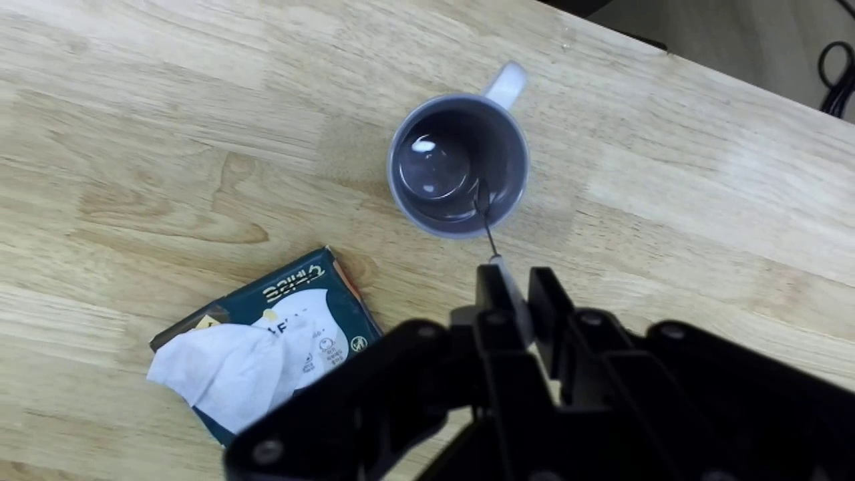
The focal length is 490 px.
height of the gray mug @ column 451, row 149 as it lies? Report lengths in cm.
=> I'd say 12.6 cm.
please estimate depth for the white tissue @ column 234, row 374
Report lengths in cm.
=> 39.1 cm, roughly.
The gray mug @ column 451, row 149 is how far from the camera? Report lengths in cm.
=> It's about 40.1 cm away.
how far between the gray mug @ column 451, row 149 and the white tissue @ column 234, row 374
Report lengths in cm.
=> Roughly 25.1 cm.
